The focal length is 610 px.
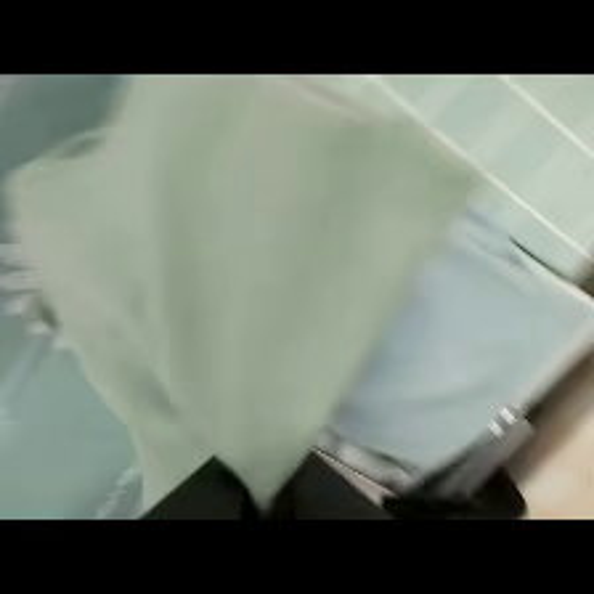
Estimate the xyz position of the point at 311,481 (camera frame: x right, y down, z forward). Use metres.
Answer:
(0.013, 0.038, 0.152)

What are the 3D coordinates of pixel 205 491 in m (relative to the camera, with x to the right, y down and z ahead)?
(-0.012, 0.038, 0.144)

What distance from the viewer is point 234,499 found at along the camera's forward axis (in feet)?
0.471

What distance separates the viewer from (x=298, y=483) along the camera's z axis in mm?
153

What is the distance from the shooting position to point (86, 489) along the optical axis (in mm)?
510

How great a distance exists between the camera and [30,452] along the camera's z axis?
1.630 ft

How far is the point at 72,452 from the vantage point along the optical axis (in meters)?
0.498

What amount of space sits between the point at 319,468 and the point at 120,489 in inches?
15.16

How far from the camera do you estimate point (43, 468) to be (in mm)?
502

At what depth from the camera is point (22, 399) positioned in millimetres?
480

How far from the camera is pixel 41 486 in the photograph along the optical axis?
508 mm

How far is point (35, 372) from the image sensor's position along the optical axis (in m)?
0.472

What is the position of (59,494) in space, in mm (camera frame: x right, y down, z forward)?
(-166, 138, 511)
